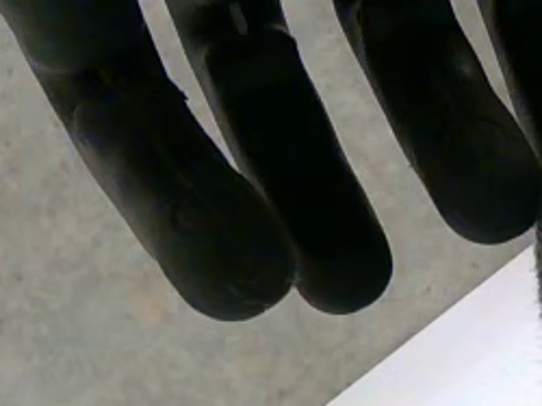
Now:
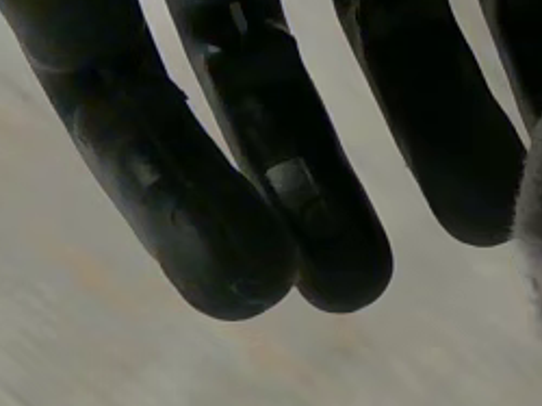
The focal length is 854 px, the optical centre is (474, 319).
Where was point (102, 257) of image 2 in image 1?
out of view
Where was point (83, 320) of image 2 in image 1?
out of view
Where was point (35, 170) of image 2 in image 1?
out of view
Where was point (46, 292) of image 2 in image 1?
out of view
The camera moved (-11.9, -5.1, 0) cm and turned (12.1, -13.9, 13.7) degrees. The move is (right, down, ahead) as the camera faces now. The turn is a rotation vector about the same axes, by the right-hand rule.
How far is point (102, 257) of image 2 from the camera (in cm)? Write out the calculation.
In image 1: out of view, so can't triangulate
Depth ≈ 68.5 cm
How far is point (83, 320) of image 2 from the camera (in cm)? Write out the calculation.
In image 1: out of view, so can't triangulate
Depth ≈ 68.0 cm
